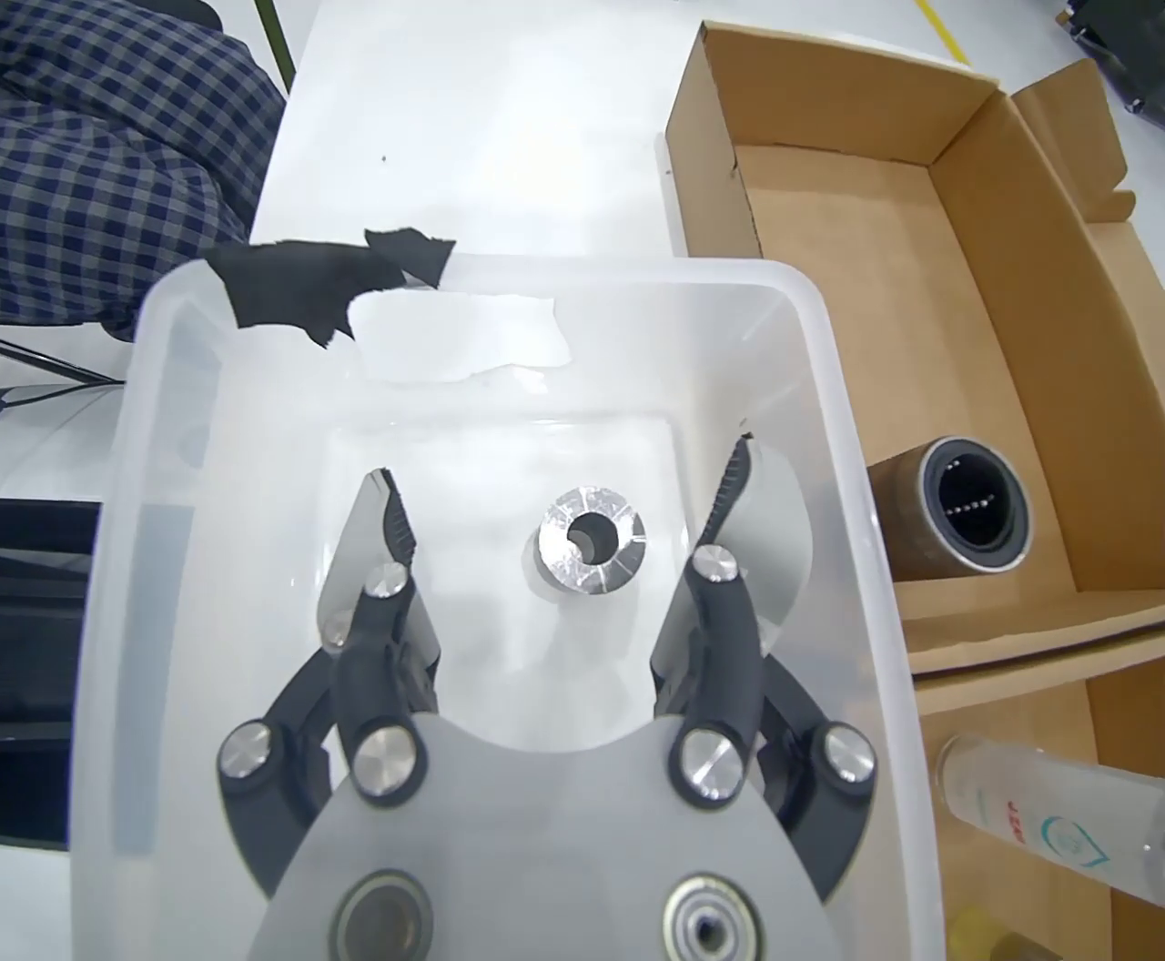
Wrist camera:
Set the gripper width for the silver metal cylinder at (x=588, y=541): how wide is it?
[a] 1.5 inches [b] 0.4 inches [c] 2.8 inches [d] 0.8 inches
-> a
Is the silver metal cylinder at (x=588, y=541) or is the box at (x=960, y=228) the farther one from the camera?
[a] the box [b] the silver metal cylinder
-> a
